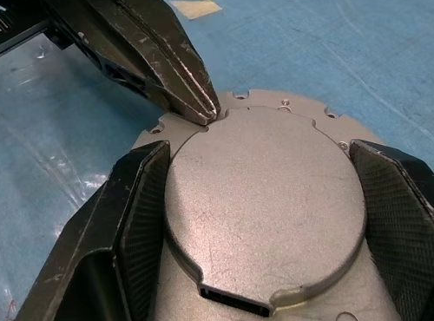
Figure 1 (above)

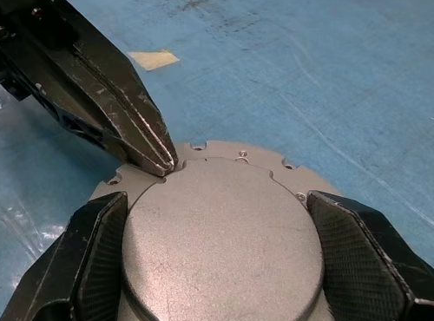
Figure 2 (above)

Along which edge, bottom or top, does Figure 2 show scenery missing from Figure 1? top
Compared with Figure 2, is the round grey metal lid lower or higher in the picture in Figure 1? higher
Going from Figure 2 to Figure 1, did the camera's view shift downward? yes
